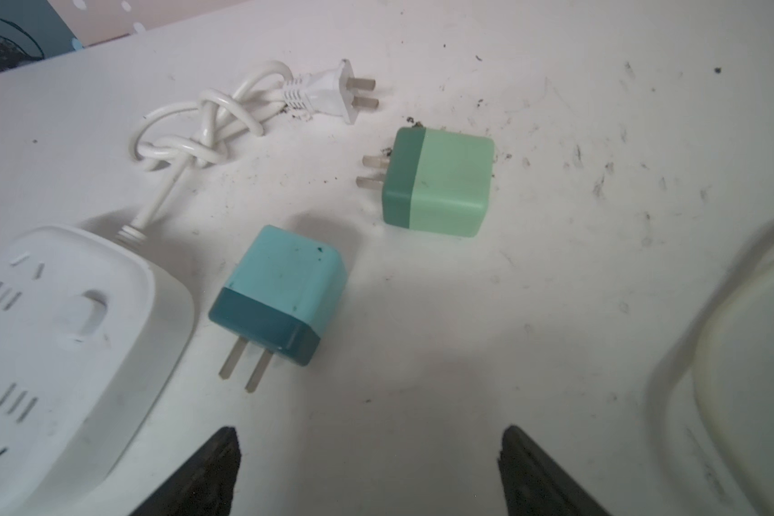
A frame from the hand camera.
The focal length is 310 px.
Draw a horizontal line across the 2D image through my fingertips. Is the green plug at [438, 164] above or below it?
above

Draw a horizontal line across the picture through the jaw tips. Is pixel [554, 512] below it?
yes

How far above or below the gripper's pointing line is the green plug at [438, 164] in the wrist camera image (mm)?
64 millimeters up

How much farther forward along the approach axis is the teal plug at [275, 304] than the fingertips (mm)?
39 millimeters

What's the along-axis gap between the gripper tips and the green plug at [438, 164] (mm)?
77 millimeters

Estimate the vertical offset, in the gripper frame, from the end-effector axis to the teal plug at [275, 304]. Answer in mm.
21 millimeters up

